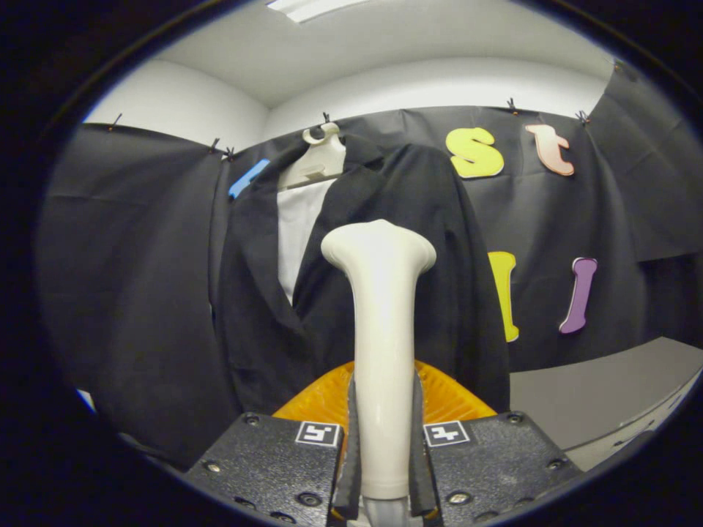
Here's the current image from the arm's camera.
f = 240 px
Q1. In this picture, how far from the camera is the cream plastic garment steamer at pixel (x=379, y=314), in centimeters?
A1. About 12.3 cm.

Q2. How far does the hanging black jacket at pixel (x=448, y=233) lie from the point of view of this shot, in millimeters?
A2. The hanging black jacket at pixel (x=448, y=233) sits about 264 mm away.

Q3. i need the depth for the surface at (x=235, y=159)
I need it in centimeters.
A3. It's about 106.0 cm away.

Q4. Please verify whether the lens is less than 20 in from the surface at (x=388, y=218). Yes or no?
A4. yes

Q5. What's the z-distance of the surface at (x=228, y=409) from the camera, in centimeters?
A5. Depth: 74.6 cm.

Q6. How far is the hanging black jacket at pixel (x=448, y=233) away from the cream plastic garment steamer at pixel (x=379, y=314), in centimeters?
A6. Around 18.8 cm, point to point.

